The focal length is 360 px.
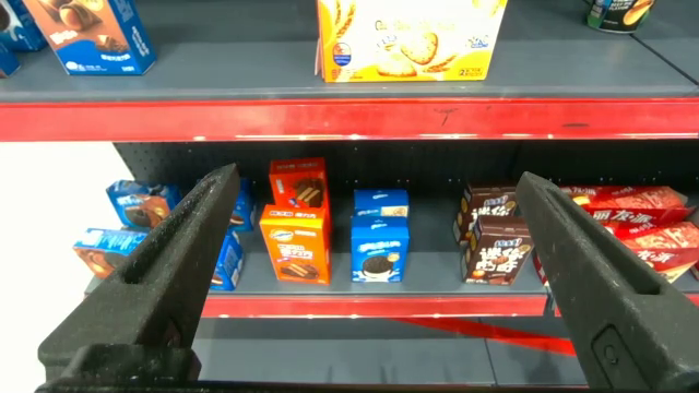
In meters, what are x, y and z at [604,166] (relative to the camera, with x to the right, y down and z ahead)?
(0.571, -0.078, 0.805)

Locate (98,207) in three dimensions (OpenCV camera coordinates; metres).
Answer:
(-0.545, 0.014, 0.805)

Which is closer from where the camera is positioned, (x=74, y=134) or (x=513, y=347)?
(x=74, y=134)

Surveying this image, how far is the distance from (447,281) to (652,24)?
1.565 feet

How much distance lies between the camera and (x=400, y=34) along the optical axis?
1.117 ft

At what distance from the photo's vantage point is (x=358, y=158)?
0.791 meters

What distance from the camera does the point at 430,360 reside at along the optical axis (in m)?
0.959

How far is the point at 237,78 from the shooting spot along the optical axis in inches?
15.06

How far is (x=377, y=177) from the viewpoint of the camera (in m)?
0.828

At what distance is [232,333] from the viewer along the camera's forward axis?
1017mm

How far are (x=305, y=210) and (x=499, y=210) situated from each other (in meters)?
0.352

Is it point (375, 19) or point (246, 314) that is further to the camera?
point (246, 314)

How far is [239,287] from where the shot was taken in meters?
0.676

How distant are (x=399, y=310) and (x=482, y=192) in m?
0.263

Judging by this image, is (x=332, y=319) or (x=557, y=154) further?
(x=332, y=319)

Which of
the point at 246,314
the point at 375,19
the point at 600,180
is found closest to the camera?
the point at 375,19

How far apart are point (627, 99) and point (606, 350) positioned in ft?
1.217

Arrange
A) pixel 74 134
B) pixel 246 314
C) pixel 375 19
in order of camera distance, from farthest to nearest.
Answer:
1. pixel 246 314
2. pixel 74 134
3. pixel 375 19

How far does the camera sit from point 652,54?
415 mm

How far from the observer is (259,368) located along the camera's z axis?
0.956m

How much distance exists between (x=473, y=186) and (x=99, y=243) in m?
0.670

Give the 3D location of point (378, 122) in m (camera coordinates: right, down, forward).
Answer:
(0.032, -0.079, 0.364)

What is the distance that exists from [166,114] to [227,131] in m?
0.062
